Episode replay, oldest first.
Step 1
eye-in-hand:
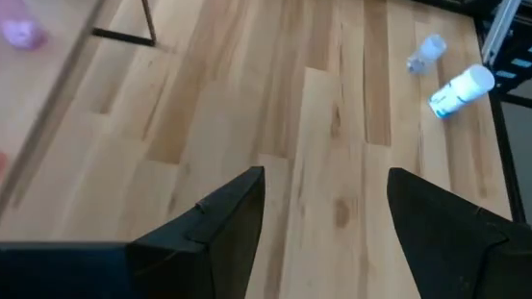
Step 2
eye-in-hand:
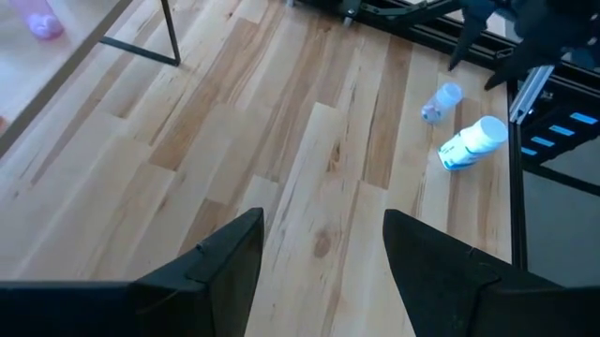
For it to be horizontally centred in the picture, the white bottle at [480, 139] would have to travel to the left.
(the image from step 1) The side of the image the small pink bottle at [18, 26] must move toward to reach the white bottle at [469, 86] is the right.
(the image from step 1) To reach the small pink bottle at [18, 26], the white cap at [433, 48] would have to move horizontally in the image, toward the left.
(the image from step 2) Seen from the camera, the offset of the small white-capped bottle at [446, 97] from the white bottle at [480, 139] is 19 mm to the left, 63 mm up and 49 mm forward.
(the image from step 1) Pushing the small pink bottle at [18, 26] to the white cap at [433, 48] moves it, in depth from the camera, farther
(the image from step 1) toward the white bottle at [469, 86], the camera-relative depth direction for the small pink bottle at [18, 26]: farther
